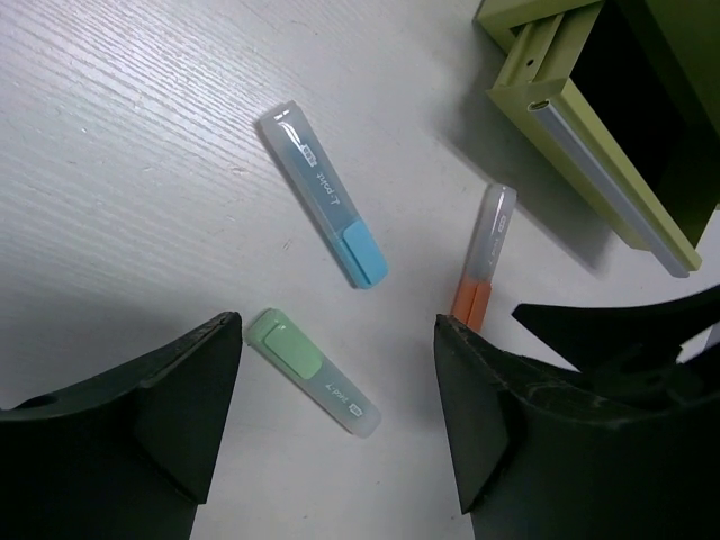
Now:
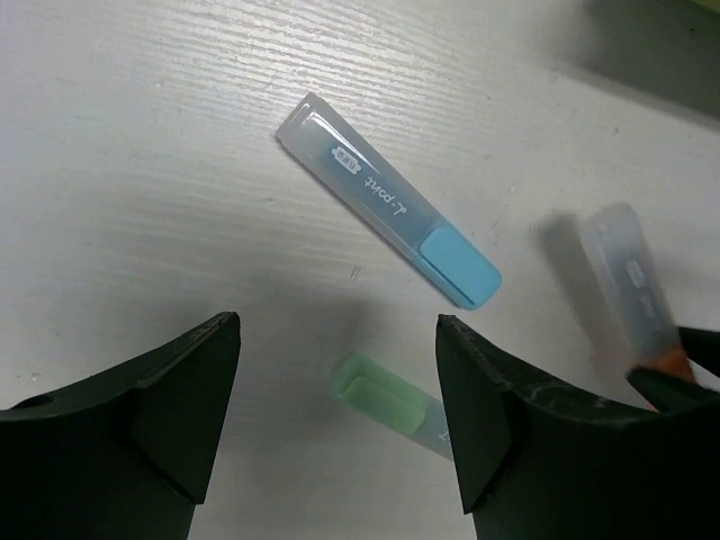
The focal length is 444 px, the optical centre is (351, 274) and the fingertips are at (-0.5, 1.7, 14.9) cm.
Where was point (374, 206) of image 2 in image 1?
[317, 194]
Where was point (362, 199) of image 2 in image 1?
[311, 187]
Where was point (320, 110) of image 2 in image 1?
[294, 114]
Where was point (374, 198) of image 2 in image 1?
[319, 188]
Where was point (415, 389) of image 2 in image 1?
[314, 346]
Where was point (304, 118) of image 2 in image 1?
[282, 116]
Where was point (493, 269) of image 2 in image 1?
[384, 262]
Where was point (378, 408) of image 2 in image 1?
[288, 354]
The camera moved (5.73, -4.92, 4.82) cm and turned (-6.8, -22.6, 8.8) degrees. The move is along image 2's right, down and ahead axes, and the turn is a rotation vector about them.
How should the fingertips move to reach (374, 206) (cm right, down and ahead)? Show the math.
Same point in image 1: (317, 194)
Lens distortion: small
Corrected for the turn = (317, 194) rotated by (6.8, 22.6, -8.8) degrees = (481, 125)
Disparity in x = 481 - 374 = 107 px
Pixels from centre = 481 - 351 = 130 px
Depth = (focal length · move right - pixels from centre · move ahead) / disparity = (444 · 5.73 - 130 · 4.82) / 107 = (2544.12 - 626.6) / 107 = 1917.52 / 107 = 17.9 cm
Right of the camera = (x - centre x) · depth / focal length = (374 - 351) · 17.9 / 444 = 0.9 cm
Down from the camera = (y - centre y) · depth / focal length = (206 - 274) · 17.9 / 444 = -2.7 cm
Offset = (right, down, depth) - fingertips = (0.9, -2.7, 17.9) - (-0.5, 1.7, 14.9) = (1.4, -4.4, 3.0) cm
Is that point where the fingertips would close? no
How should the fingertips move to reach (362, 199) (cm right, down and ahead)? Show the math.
Same point in image 1: (311, 187)
Lens distortion: small
Corrected for the turn = (311, 187) rotated by (6.8, 22.6, -8.8) degrees = (473, 119)
Disparity in x = 473 - 362 = 111 px
Pixels from centre = 473 - 351 = 122 px
Depth = (focal length · move right - pixels from centre · move ahead) / disparity = (444 · 5.73 - 122 · 4.82) / 111 = (2544.12 - 588.04) / 111 = 1956.08 / 111 = 17.6 cm
Right of the camera = (x - centre x) · depth / focal length = (362 - 351) · 17.6 / 444 = 0.4 cm
Down from the camera = (y - centre y) · depth / focal length = (199 - 274) · 17.6 / 444 = -3.0 cm
Offset = (right, down, depth) - fingertips = (0.4, -3.0, 17.6) - (-0.5, 1.7, 14.9) = (0.9, -4.7, 2.7) cm
Is that point where the fingertips would close? no
